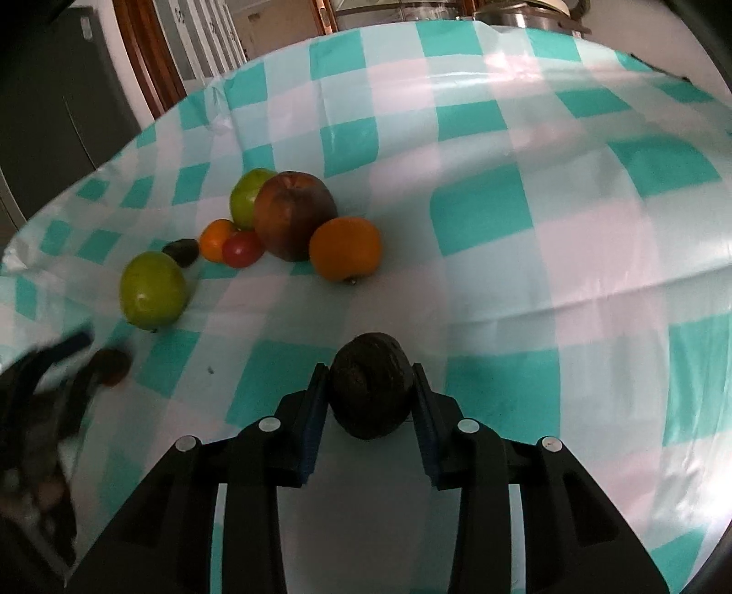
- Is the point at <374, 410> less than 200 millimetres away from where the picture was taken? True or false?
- True
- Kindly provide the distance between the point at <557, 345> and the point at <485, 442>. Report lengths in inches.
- 2.7 inches
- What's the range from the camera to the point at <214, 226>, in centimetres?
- 22.1 centimetres
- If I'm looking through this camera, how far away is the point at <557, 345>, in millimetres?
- 107 millimetres
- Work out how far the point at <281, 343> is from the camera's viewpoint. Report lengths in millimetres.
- 162 millimetres
